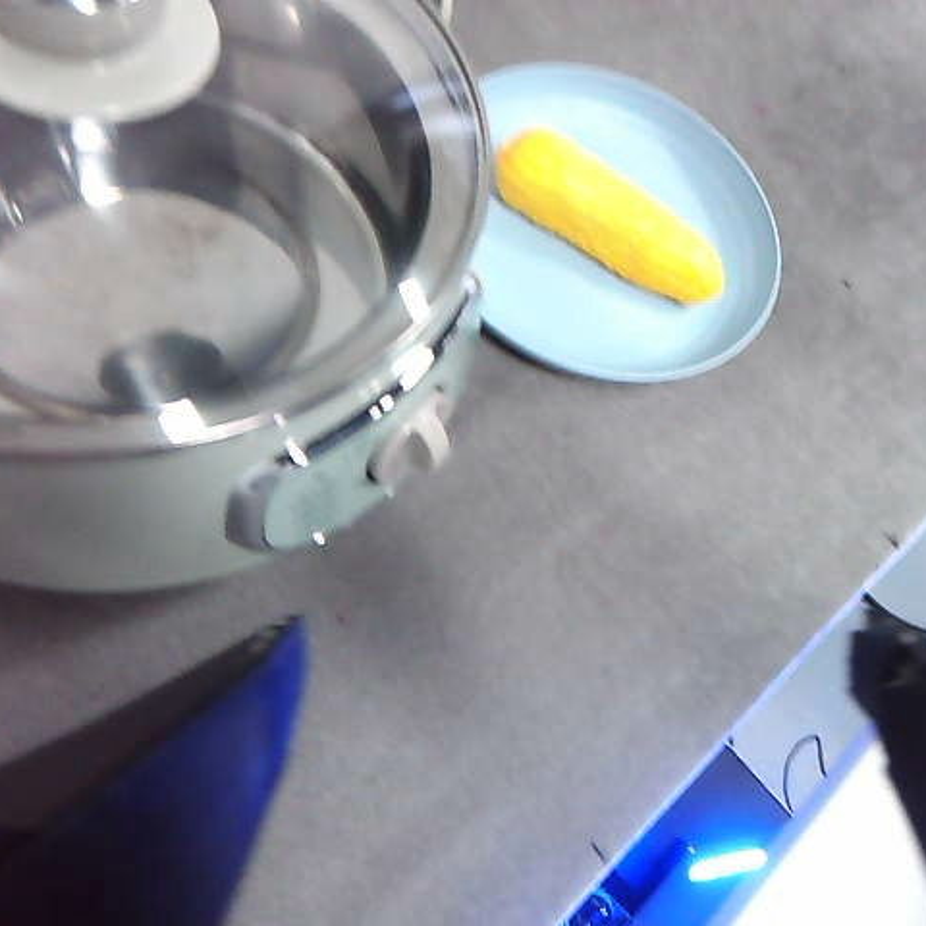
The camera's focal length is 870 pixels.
1. If the two objects were slid sideways until they lined up along the camera's line of sight, which would be blocked from view, the sage-green steamer or the yellow corn?
the yellow corn
2. If the sage-green steamer were slid right in the camera's view with the gripper held still, would the two get closer?
yes
3. To get the sage-green steamer more centred, should the arm rotate the camera a bit left?
yes
4. For an observer way out past the yellow corn and the sage-green steamer, facing the camera, which would be the background object, the sage-green steamer or the yellow corn?
the sage-green steamer
5. If a loop walks image rows from top to bottom, which of the sage-green steamer or the yellow corn does it hit first?
the yellow corn
6. Sorting the yellow corn and the sage-green steamer by pixel row counted from the top, largest first, which ends up first in the list: the yellow corn or the sage-green steamer?
the sage-green steamer
